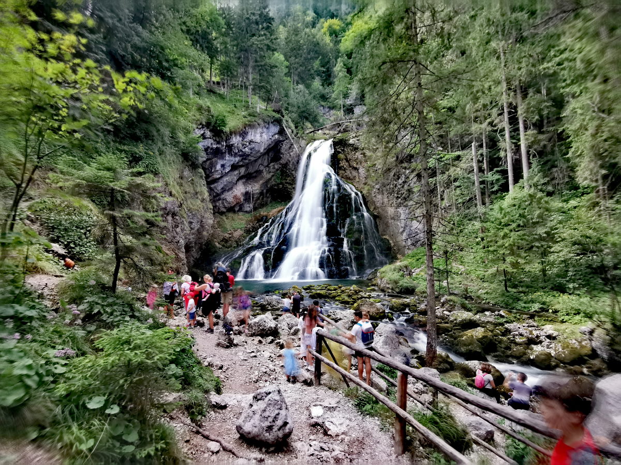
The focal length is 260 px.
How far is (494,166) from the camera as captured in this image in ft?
70.7

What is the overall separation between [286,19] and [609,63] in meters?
64.2

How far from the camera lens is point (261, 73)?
32031 millimetres

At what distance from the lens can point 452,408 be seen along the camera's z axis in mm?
5430

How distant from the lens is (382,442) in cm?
346

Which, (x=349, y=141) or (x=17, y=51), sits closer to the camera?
(x=17, y=51)

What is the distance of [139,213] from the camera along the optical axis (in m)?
4.78

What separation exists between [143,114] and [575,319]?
18414mm

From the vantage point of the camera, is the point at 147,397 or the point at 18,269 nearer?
the point at 147,397

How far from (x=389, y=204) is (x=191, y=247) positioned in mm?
17479

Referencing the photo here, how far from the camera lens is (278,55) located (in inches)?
1543

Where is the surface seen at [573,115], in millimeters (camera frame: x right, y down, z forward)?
(10895, -4832, 10914)

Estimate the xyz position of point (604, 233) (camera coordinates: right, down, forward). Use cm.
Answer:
(977, 4, 877)

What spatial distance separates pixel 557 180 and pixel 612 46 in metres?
16.2

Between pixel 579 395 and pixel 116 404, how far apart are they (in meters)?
3.65

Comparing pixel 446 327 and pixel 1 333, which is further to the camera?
pixel 446 327

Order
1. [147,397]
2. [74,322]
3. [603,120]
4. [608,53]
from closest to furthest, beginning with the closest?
1. [147,397]
2. [608,53]
3. [74,322]
4. [603,120]

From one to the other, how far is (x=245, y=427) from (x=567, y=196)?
18.1m

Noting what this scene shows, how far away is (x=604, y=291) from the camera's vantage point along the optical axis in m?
9.08

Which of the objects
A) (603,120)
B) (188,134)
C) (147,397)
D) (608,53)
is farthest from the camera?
(188,134)

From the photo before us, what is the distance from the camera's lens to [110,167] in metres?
4.55

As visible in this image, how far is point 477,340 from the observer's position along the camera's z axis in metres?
9.30

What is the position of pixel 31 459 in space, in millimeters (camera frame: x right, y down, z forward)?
(-1951, 1586, 1842)
